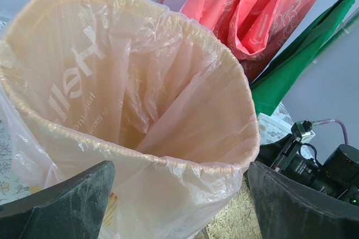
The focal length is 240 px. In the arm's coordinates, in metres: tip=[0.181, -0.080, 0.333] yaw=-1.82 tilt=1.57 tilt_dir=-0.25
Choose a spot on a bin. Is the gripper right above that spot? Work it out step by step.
Bin: at (132, 83)
Spot straight below the gripper: (146, 206)
Error right in the image ≈ -0.028 m
Error up in the image ≈ 0.223 m
Image right, in the arm's axes = (cos(yaw), sin(yaw)) = (cos(-1.82), sin(-1.82)) = (-0.247, -0.969)
Image up, in the arm's axes = (-sin(yaw), cos(yaw)) = (0.969, -0.247)
Move = error right * image right + error up * image up = -0.028 * (-0.247, -0.969) + 0.223 * (0.969, -0.247) = (0.223, -0.028) m
New position = tip + move = (0.181, -0.080) + (0.223, -0.028) = (0.404, -0.108) m
Length of the move = sqrt(0.223^2 + (-0.028)^2) = 0.225 m
Lined up (within 0.02 m)? 0.225 >= 0.02, so no
